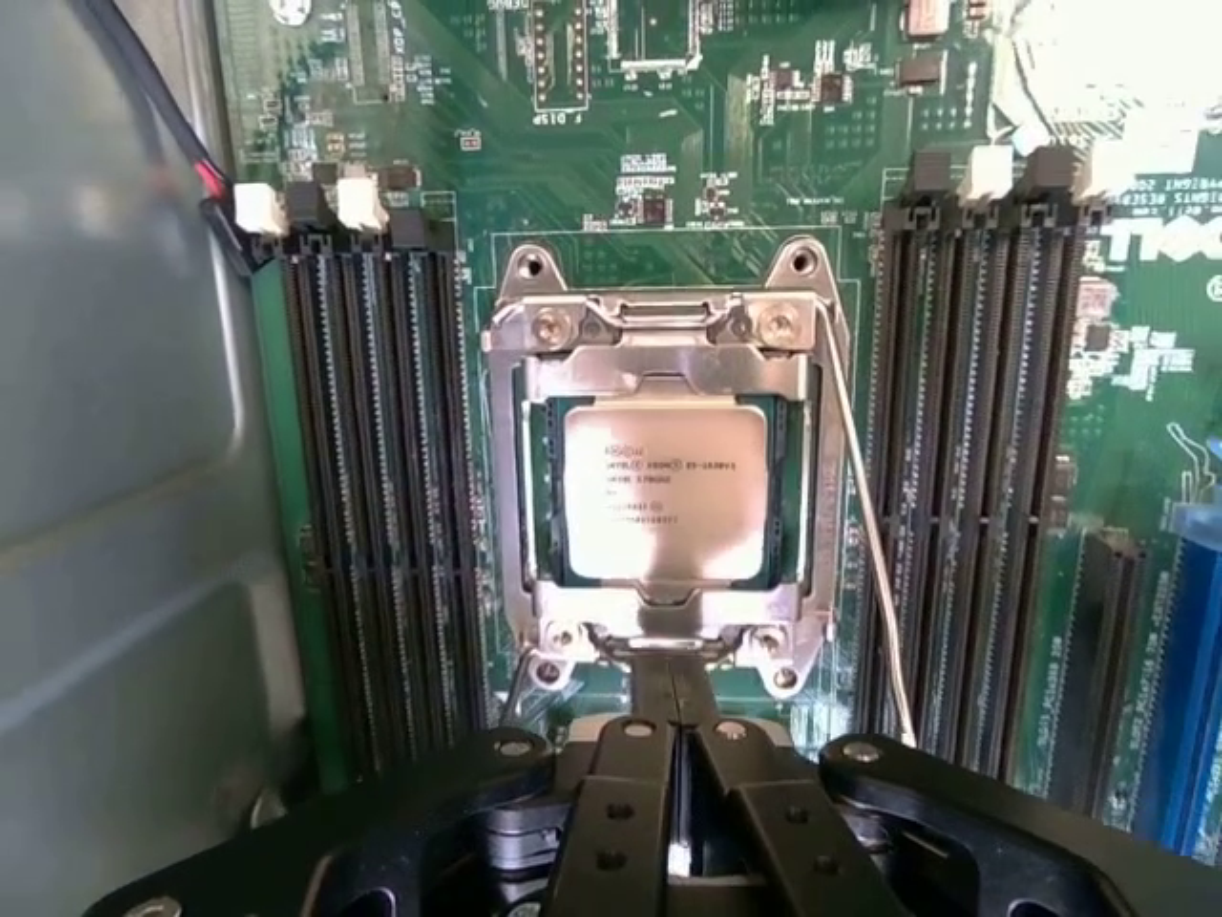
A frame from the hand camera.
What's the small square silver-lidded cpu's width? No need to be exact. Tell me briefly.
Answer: The true width of the small square silver-lidded cpu is 43 millimeters.
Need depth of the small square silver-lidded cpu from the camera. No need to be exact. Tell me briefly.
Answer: The distance between the lens and the small square silver-lidded cpu is 159 millimeters.
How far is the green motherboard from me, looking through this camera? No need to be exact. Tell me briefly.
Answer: The depth of the green motherboard is 149 millimeters.
